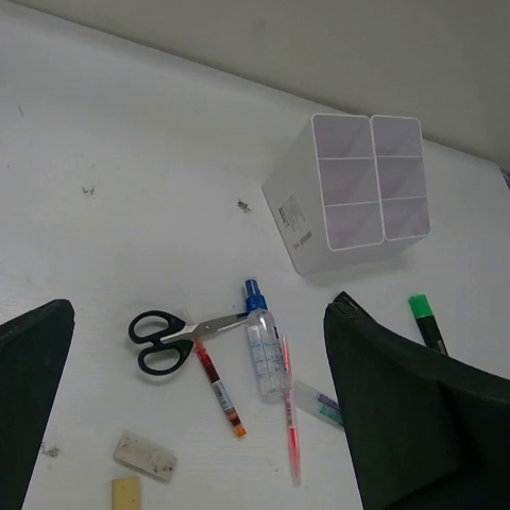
Before I go further, how long is the blue-capped bottle?
[a] 2 inches [b] 3 inches [c] 5 inches
c
Estimate how far the blue-capped bottle at (x=261, y=329) lies from the scissors at (x=179, y=332) in the physical scene.
[a] 2 inches [b] 4 inches
b
Is the breadth of the blue-capped bottle smaller than 0.7 inches?
[a] Yes [b] No
b
